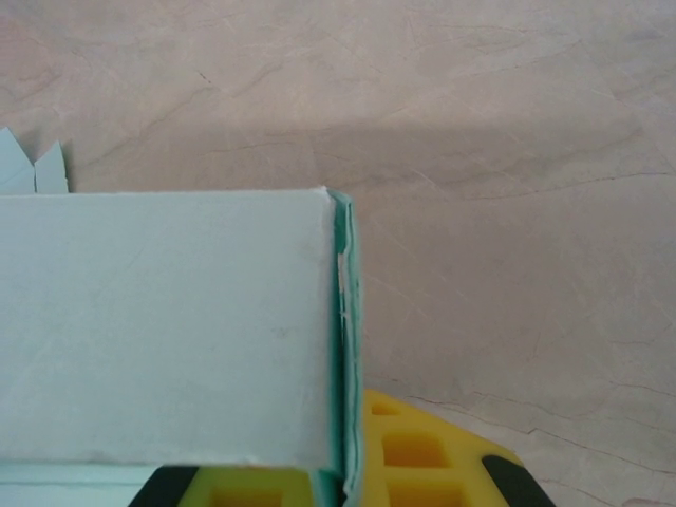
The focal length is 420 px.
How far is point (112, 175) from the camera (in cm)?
31.4
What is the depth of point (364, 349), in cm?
19.7
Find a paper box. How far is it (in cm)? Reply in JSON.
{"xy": [180, 327], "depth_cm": 6.6}
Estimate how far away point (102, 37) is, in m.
0.392
